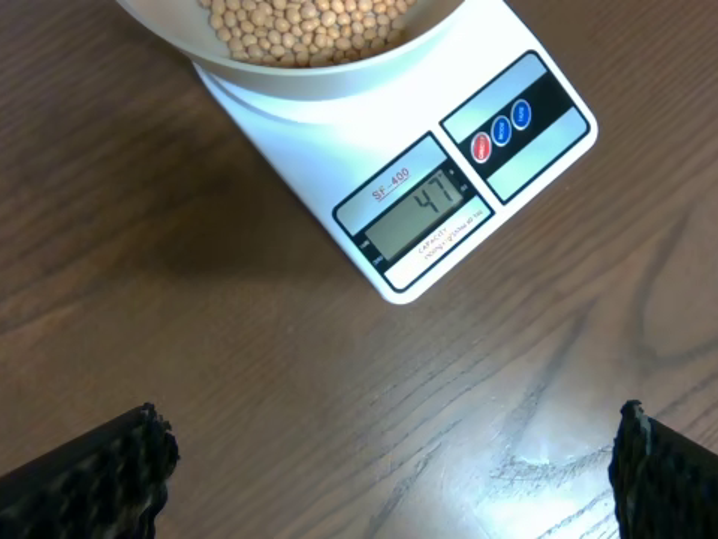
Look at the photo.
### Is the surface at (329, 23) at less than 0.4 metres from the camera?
yep

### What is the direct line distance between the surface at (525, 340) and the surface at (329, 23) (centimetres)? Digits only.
19.0

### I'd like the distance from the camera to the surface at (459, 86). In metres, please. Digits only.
0.252

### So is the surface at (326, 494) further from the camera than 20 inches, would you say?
nope

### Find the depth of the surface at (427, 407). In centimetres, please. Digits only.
25.8

